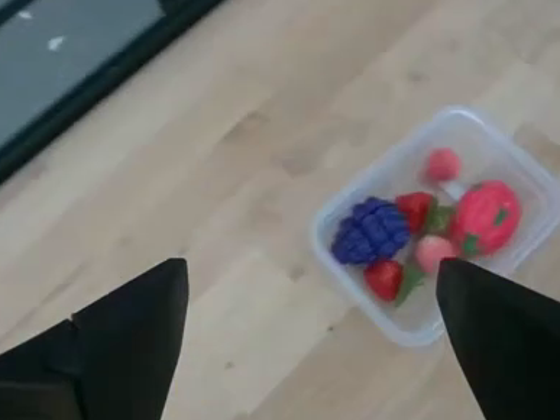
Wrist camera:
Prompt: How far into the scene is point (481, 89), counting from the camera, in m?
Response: 0.434 metres.

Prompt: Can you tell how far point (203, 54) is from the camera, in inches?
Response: 18.0 inches.

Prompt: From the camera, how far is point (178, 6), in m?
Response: 0.455 metres.

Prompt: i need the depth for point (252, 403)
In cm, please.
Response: 36.2 centimetres.

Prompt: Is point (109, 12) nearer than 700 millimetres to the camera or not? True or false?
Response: False.

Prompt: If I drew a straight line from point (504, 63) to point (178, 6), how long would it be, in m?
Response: 0.319 metres.

